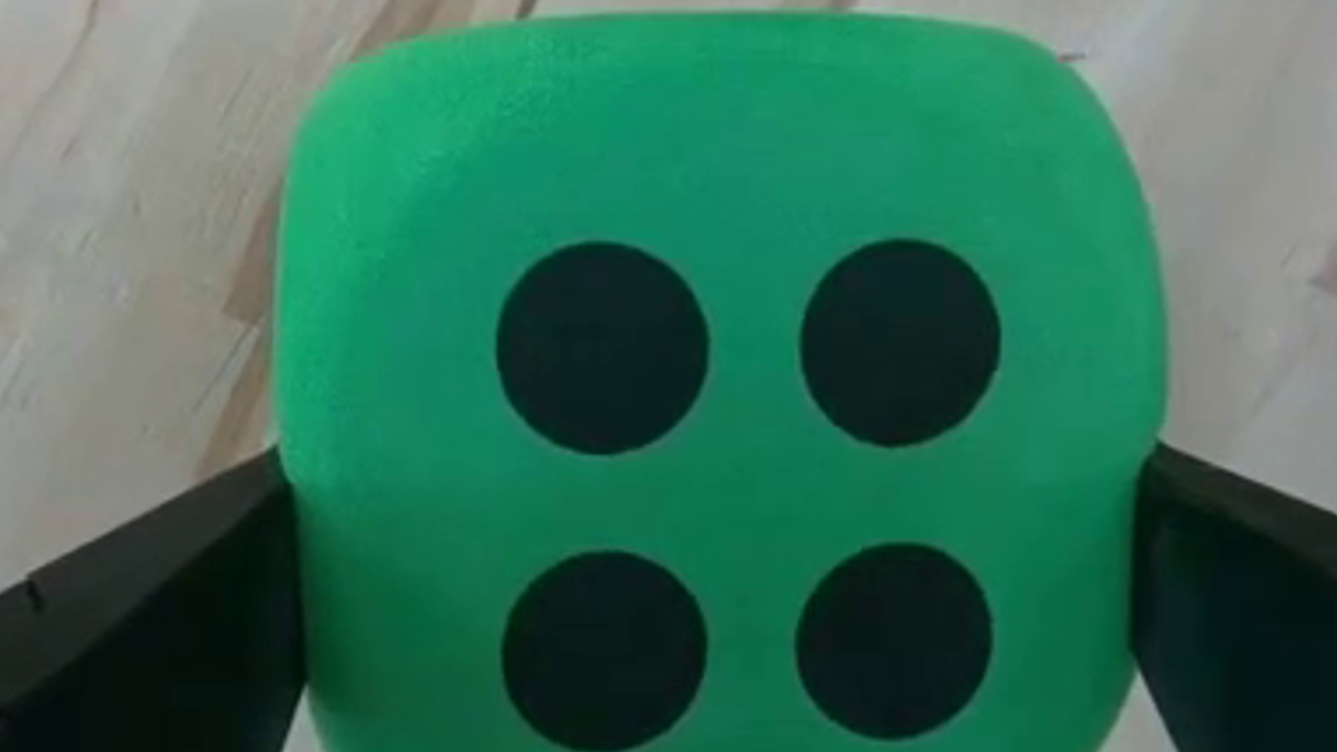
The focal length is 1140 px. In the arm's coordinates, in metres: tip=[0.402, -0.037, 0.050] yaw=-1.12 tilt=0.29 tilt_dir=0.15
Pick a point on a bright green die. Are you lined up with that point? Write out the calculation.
Bright green die: pixel (722, 320)
Going straight down, the gripper lands at: (724, 479)
Error right in the picture ≈ -0.002 m
Error up in the picture ≈ 0.018 m
Picture right, in the arm's axes = (cos(yaw), sin(yaw)) = (cos(-1.12), sin(-1.12)) = (0.436, -0.900)
Picture up, in the arm's axes = (-sin(yaw), cos(yaw)) = (0.900, 0.436)
Move = error right × picture right + error up × picture up = -0.002 × (0.436, -0.900) + 0.018 × (0.900, 0.436) = (0.015, 0.010) m
Target = tip + move = (0.402, -0.037) + (0.015, 0.010) = (0.417, -0.027) m
Length of the move = √(0.015² + 0.010²) = 0.018 m
Lined up (within 0.02 m)? 0.018 < 0.02, so yes
